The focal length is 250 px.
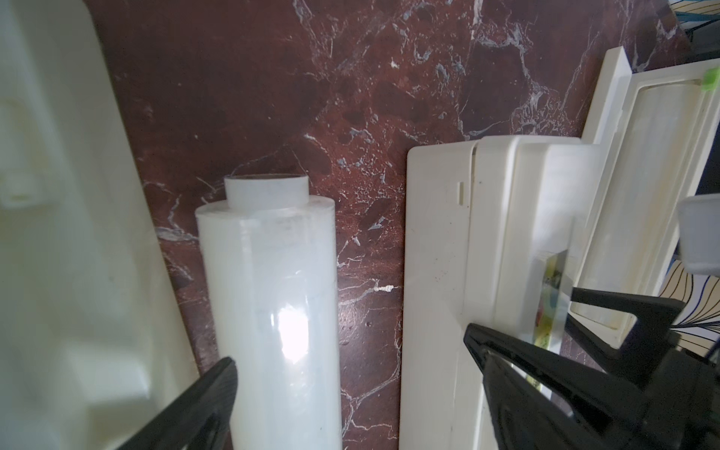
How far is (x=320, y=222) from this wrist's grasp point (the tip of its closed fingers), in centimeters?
6.2

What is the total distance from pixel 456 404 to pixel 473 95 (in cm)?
24.1

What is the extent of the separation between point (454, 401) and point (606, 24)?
44.6 cm

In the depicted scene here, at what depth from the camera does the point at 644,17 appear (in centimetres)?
35.7

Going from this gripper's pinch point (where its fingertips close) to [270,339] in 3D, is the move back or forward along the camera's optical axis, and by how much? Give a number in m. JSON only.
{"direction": "forward", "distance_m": 0.021}

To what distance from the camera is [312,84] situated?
16.0 centimetres

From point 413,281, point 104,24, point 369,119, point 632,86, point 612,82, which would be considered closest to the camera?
point 104,24

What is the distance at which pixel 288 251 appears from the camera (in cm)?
11.4

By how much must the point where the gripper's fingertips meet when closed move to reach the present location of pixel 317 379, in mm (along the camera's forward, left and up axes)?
(37, 22, -26)

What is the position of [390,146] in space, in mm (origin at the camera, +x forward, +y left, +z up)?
(197, -25, 57)

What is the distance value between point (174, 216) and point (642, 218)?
0.510 m

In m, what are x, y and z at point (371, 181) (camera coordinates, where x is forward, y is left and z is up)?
(0.195, -0.010, 0.031)

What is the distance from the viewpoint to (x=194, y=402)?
71 mm

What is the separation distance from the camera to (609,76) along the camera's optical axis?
0.308 m

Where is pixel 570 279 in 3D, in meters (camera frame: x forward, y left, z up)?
(0.166, -0.140, -0.034)

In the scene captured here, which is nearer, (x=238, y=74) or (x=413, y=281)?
(x=238, y=74)

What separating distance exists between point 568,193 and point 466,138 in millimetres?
112

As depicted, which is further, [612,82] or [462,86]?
[612,82]

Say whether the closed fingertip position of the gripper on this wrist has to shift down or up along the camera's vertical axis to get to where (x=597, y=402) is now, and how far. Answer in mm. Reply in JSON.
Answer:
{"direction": "down", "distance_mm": 17}

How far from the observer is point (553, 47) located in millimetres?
271

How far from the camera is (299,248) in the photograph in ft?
0.382

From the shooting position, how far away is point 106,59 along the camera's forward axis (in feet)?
0.379

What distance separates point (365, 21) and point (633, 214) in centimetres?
41.7

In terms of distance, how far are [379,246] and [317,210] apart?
0.100 metres

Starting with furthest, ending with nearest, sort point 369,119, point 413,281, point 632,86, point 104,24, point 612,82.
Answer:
point 632,86
point 612,82
point 413,281
point 369,119
point 104,24

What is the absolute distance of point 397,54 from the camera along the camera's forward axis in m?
0.184
